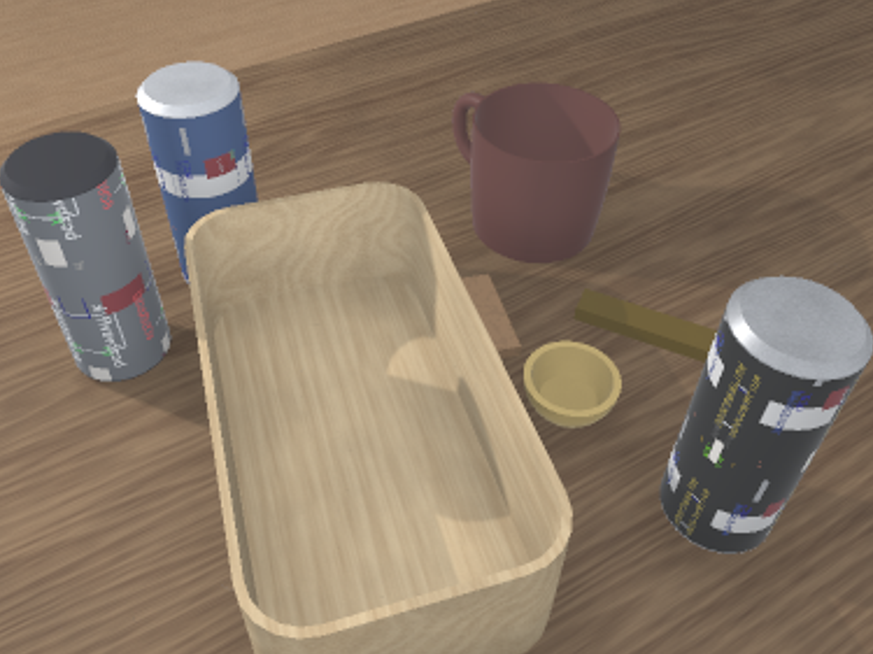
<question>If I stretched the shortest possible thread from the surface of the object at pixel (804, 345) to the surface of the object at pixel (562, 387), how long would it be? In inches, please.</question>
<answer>approx. 1.5 inches</answer>
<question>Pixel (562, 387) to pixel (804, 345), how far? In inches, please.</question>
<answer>approx. 6.6 inches</answer>
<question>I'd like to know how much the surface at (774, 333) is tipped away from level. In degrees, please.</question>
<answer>approx. 1°</answer>
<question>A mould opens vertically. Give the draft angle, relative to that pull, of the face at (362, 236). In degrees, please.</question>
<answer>approx. 0°</answer>
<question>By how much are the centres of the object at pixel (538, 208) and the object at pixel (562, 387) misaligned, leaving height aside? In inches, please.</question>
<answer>approx. 6.1 inches</answer>
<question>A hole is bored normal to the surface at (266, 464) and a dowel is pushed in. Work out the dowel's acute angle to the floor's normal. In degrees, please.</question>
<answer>approx. 0°</answer>
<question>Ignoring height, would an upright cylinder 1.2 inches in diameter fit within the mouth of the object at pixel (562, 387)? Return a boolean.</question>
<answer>true</answer>
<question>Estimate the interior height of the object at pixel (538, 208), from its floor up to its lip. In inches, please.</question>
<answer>approx. 3.0 inches</answer>
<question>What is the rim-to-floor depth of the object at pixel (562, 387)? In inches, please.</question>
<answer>approx. 0.7 inches</answer>
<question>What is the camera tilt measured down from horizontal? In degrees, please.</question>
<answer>approx. 47°</answer>
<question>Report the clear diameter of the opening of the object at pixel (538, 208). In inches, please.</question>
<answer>approx. 3.4 inches</answer>
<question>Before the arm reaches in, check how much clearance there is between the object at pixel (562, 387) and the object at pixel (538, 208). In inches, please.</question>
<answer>approx. 3.3 inches</answer>
